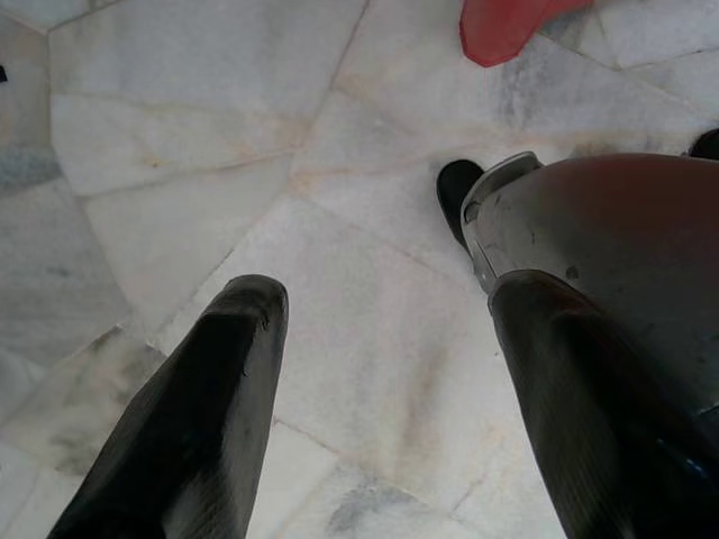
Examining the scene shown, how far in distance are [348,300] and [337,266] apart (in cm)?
4.9

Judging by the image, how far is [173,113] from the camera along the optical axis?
0.622m

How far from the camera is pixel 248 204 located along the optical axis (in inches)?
24.87

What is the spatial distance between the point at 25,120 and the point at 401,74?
0.541 m

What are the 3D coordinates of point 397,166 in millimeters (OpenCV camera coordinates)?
(42, -138, 601)

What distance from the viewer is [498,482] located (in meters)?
0.652

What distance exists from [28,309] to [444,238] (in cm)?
64.6

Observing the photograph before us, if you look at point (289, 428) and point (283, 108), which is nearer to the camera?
point (283, 108)

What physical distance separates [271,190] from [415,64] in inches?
9.77

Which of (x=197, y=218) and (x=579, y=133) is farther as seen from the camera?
(x=197, y=218)

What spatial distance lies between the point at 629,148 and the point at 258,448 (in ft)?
2.081

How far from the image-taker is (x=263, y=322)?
0.259 ft

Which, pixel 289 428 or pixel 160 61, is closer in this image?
pixel 160 61

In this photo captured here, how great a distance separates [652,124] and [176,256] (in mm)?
653

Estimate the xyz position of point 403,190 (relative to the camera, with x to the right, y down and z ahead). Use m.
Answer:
(0.051, -0.108, 0.605)

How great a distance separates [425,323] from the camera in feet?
2.062

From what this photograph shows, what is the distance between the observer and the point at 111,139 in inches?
25.17

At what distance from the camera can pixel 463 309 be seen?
2.030ft

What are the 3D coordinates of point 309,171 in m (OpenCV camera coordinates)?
(-0.075, -0.135, 0.614)

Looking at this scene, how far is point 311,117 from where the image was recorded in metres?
0.602

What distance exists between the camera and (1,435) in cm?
77.1
